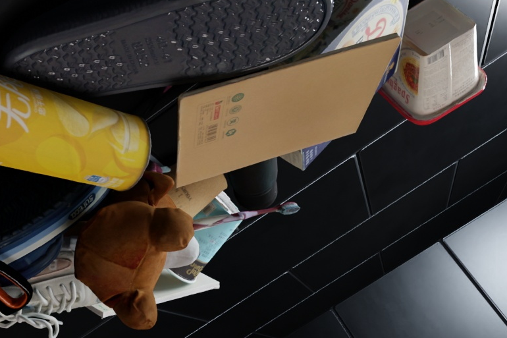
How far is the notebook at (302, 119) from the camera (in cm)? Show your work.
Edge pixels: (177, 185), (400, 38)
Actual size parallel to the image plane ≈ 25.2 cm
Size in the image = √((400 − 177)² + (185 − 38)²) = 267 px
Focal length ≈ 600 px
Depth = focal length × actual size ÷ size in the image = 600 × 25.2 ÷ 267 = 56.6 cm
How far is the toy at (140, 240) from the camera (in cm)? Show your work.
Edge pixels: (165, 173), (107, 307)
Actual size parallel to the image plane ≈ 14.6 cm
Size in the image = √((165 − 107)² + (307 − 173)²) = 146 px
Depth = focal length × actual size ÷ size in the image = 600 × 14.6 ÷ 146 = 60.0 cm
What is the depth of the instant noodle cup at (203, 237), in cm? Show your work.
Edge pixels: (231, 201), (172, 275)
Actual size parallel to the image plane ≈ 13.7 cm
Size in the image = √((231 − 172)² + (275 − 201)²) = 95 px
Depth = focal length × actual size ÷ size in the image = 600 × 13.7 ÷ 95 = 86.5 cm
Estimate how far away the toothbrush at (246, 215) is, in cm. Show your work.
Edge pixels: (192, 226), (299, 206)
Actual size parallel to the image plane ≈ 14.6 cm
Size in the image = √((299 − 192)² + (226 − 206)²) = 109 px
Depth = focal length × actual size ÷ size in the image = 600 × 14.6 ÷ 109 = 80.4 cm
